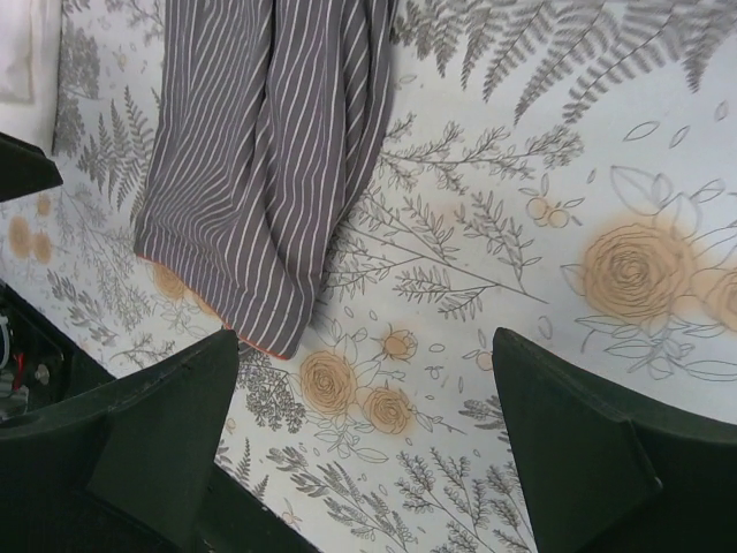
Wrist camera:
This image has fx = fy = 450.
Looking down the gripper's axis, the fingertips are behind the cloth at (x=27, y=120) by twenty-six centimetres.
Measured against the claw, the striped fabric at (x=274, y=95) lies left.
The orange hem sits thirty centimetres from the camera.
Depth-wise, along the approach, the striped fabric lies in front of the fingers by fifteen centimetres.
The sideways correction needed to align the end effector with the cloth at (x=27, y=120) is twenty-nine centimetres left.
